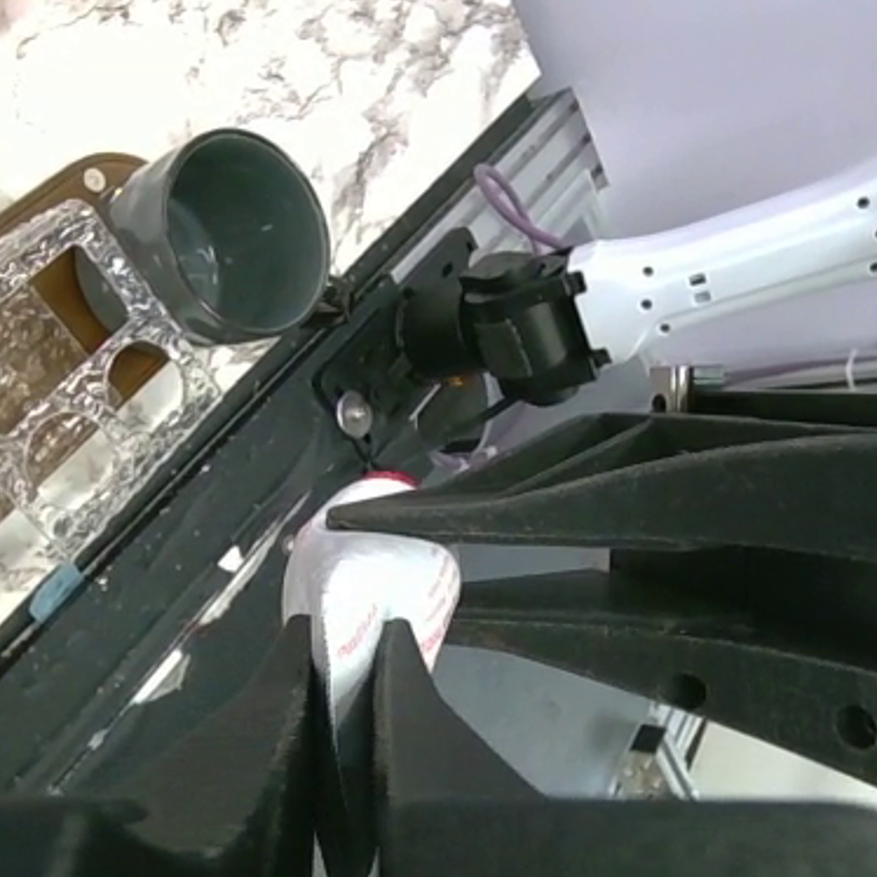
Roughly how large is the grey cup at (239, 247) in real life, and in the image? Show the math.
Physical size ≈ 9.1 cm
Endpoints: (171, 152), (294, 324)
Size in the image = √((294 - 171)² + (324 - 152)²) = 211 px
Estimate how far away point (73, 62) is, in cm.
46.1
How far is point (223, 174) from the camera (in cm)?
42.8
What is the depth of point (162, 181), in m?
0.372
